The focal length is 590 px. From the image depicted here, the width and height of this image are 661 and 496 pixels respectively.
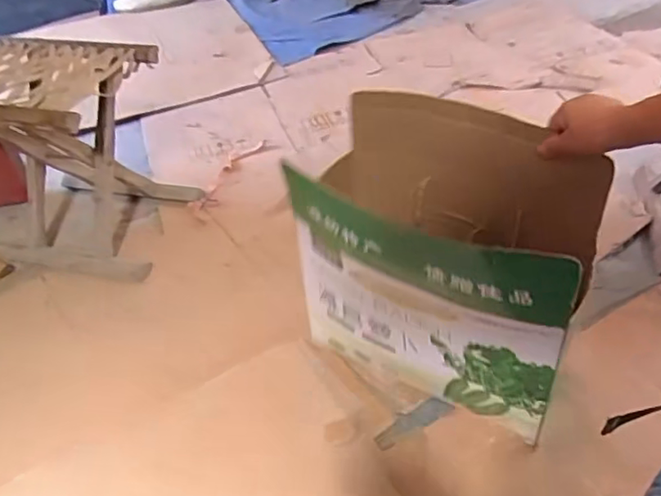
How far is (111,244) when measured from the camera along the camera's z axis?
1.10 metres

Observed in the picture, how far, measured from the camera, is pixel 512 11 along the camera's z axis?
1717 millimetres

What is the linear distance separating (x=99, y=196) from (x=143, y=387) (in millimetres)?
349

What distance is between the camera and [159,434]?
83.2cm

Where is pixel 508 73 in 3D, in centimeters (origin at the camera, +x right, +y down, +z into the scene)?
(44.3, -43.5, 144.5)

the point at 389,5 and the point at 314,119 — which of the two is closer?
the point at 314,119

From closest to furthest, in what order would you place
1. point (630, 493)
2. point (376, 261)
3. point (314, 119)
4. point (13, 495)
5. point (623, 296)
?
point (376, 261), point (630, 493), point (13, 495), point (623, 296), point (314, 119)

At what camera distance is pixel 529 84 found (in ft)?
4.55

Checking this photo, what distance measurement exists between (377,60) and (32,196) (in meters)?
0.90

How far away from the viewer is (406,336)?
2.282 feet

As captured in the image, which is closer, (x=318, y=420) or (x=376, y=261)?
(x=376, y=261)

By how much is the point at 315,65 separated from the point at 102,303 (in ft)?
2.84

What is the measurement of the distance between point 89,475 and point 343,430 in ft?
1.09

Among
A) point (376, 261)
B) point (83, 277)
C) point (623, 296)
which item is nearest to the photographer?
point (376, 261)

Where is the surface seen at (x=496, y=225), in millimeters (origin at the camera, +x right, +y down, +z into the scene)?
(216, -29, 755)

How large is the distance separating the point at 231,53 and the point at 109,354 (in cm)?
93.8

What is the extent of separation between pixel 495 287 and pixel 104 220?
0.85 metres

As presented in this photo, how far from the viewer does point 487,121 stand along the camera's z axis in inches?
27.47

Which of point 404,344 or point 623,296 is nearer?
point 404,344

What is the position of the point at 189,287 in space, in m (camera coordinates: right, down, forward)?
(-0.241, 0.068, 1.033)

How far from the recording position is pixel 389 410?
798 millimetres

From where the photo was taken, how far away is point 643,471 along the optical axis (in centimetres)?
70.3

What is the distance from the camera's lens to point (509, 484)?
0.72 metres
